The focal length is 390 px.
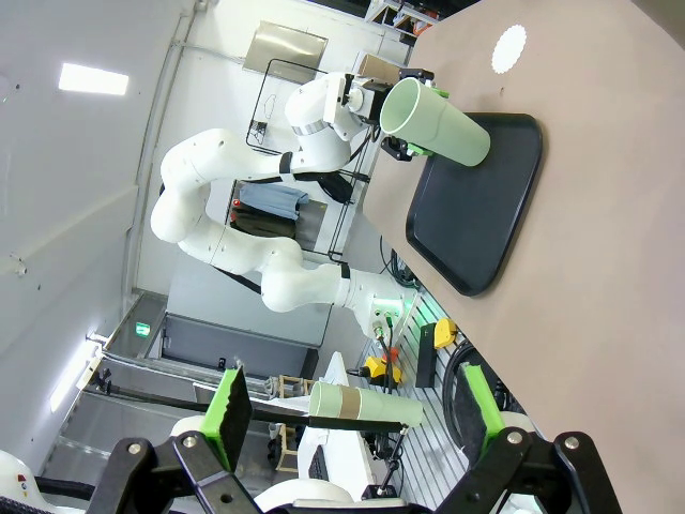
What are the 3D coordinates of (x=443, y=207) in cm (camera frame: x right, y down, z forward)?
(17.1, -10.7, 66.3)

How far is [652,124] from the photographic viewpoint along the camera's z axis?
266 mm

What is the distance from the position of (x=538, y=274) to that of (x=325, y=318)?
444.1cm

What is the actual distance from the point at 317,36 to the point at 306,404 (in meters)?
3.904

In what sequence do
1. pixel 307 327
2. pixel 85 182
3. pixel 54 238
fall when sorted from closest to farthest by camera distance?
pixel 54 238 < pixel 85 182 < pixel 307 327

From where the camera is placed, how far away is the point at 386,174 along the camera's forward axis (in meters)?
1.014

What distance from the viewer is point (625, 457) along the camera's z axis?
233mm

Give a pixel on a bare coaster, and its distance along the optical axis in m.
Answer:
(511,45), 0.525 m

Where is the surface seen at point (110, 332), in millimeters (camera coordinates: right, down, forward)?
(-2727, 743, 3879)

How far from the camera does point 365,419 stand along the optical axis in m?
0.776

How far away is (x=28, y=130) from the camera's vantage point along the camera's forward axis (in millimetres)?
1793

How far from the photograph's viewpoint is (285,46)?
12.071 ft

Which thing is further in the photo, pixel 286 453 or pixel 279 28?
pixel 279 28

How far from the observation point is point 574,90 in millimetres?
379

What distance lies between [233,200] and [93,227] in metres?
1.558

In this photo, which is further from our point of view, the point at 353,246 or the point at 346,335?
the point at 353,246

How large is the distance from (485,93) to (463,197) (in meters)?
0.193

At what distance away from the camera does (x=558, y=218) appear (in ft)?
1.271
